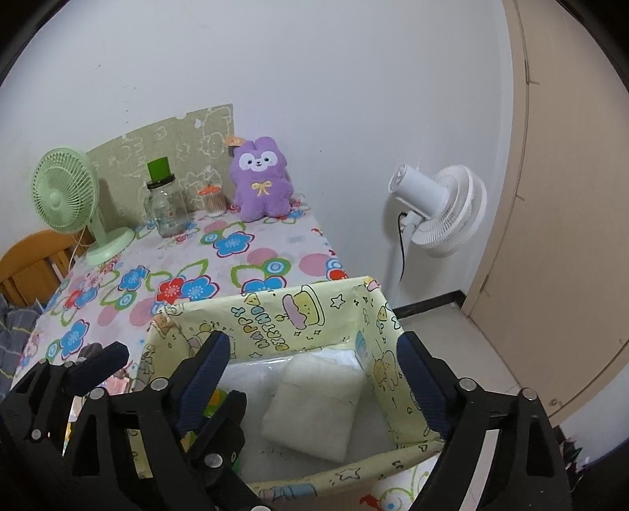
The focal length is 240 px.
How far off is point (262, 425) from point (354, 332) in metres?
0.126

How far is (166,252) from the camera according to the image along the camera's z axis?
0.457 m

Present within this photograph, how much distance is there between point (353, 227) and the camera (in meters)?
0.801

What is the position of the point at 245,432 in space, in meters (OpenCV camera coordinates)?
(-0.062, 0.150, 0.180)

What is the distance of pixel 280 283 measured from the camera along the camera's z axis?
1.190 feet

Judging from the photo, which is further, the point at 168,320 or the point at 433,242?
the point at 433,242

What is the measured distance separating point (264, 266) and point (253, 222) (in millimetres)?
177

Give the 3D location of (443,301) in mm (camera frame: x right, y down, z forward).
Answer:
(737, 181, 1216)

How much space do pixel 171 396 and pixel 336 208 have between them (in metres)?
0.732

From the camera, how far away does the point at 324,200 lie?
2.364ft

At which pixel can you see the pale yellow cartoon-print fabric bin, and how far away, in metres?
(275, 326), 0.215 metres

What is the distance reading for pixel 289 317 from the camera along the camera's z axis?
8.32 inches

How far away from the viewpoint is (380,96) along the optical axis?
1.815ft

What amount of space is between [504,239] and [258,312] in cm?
113.1

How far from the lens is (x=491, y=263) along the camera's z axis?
94.9 cm

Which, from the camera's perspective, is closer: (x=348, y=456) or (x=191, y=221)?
(x=348, y=456)

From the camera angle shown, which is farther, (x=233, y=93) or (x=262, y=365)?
(x=233, y=93)

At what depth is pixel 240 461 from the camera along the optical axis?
15.6 centimetres
